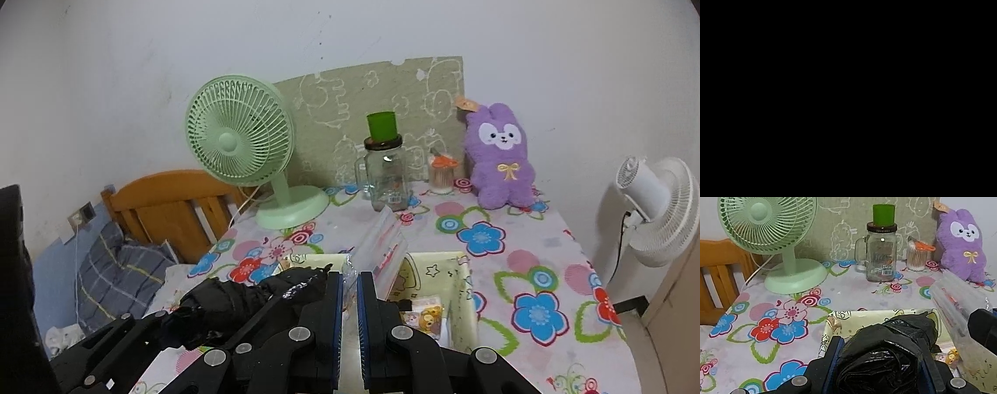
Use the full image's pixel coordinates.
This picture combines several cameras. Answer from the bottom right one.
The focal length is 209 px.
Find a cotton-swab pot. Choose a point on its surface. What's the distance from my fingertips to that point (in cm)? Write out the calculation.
Where the fingertips would meet: at (876, 342), depth: about 13.1 cm
Cotton-swab pot: at (917, 257), depth: about 55.8 cm
Ahead = object depth - fingertip depth = 55.8 - 13.1 = 42.7 cm
Right of the fingertips: about 11.1 cm
Down from the fingertips: about -12.0 cm
Distance = sqrt(ahead^2 + right^2 + down^2) = sqrt(42.7^2 + 11.1^2 + (-12.0)^2) = 45.7 cm
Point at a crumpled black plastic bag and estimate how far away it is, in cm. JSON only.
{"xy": [881, 370], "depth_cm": 7.8}
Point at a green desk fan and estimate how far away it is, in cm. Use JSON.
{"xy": [769, 228], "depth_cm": 34.8}
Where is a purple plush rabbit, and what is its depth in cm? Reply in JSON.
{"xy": [965, 245], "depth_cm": 50.6}
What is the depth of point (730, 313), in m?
0.391
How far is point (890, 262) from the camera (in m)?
0.497
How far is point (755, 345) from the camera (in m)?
0.318
